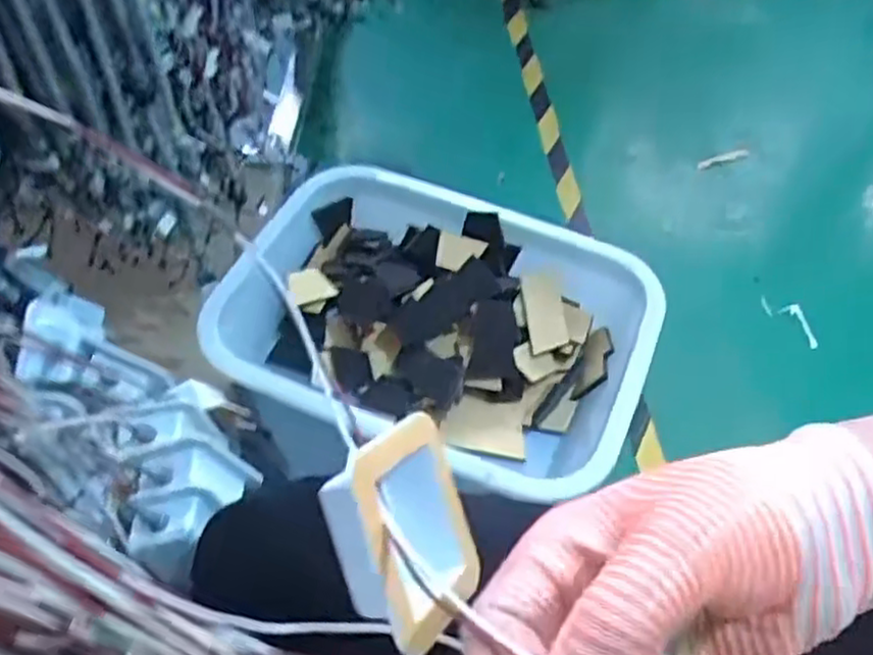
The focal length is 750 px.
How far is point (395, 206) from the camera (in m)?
0.60
